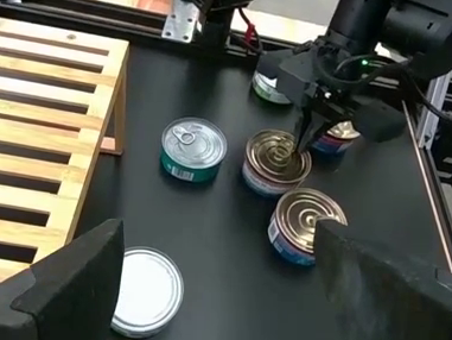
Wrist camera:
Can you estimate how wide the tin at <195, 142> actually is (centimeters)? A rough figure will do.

8

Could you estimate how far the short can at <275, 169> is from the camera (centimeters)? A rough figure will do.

49

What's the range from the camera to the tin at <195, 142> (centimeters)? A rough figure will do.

50

